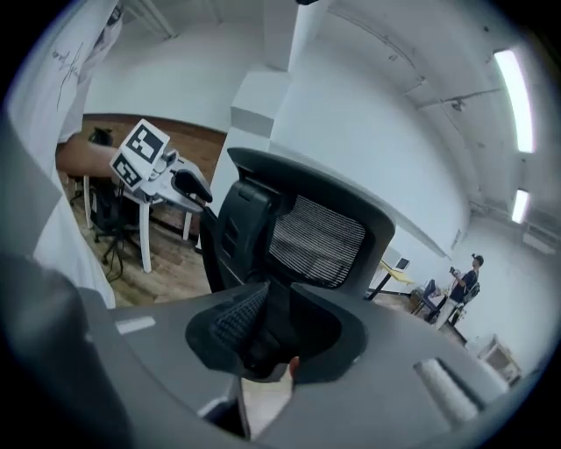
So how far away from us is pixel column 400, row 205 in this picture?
Roughly 59.0 in.
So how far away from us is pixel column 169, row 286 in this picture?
Roughly 36.6 in.
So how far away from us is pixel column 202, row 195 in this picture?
Roughly 10.1 in.
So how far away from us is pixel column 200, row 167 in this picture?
Roughly 54.5 in.
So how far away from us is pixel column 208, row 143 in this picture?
Roughly 51.3 in.
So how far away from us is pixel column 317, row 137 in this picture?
Roughly 48.1 in.
